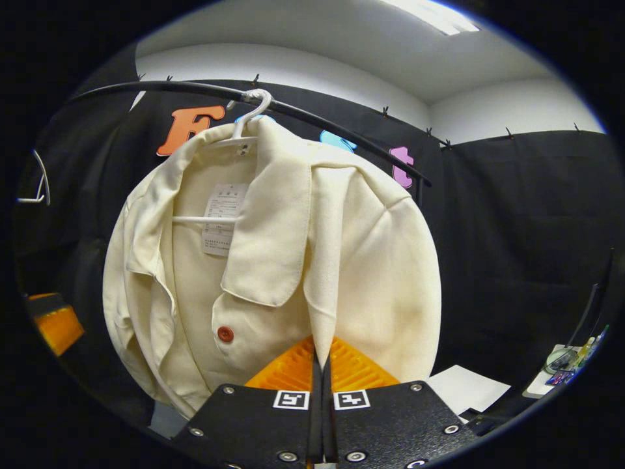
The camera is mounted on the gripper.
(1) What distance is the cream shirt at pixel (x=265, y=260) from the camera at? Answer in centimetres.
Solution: 17 cm
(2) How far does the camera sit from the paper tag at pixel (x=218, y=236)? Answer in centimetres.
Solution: 21 cm
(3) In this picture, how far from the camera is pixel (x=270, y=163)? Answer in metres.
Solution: 0.17 m
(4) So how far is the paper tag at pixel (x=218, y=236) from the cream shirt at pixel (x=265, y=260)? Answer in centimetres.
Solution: 8 cm
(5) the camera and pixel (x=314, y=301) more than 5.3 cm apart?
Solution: yep
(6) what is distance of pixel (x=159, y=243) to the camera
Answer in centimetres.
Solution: 18 cm
